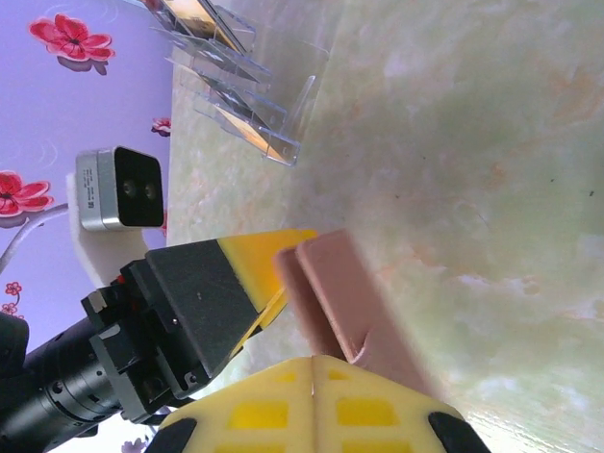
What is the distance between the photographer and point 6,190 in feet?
1.861

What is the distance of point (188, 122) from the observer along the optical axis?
565 millimetres

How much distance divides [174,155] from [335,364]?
590mm

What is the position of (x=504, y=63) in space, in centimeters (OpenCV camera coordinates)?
(10.6, -8.5, 19.3)

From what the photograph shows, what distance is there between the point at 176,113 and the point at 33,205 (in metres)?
0.267

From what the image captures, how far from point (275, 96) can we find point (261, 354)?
0.250 m

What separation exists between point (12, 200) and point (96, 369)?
1.740 ft

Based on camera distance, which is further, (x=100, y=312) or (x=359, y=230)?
(x=359, y=230)

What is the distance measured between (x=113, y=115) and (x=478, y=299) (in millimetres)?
668

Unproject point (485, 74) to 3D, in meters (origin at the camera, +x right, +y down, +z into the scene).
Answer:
(0.100, -0.083, 0.202)

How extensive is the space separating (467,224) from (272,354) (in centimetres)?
23.0

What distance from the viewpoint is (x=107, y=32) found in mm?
650

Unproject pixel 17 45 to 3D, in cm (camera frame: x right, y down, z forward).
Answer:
(-44.1, -28.1, 57.9)

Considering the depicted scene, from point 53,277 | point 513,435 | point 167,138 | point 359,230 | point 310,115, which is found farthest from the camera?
point 167,138

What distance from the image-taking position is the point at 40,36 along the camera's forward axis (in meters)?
0.596

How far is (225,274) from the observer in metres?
0.158

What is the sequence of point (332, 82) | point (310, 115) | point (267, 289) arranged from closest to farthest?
point (267, 289) → point (332, 82) → point (310, 115)

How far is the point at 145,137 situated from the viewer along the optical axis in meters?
0.688

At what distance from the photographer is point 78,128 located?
62.5 cm

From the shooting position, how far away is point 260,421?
72 mm

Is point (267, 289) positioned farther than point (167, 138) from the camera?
No

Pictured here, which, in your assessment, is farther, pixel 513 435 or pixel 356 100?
pixel 356 100

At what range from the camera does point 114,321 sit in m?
0.162
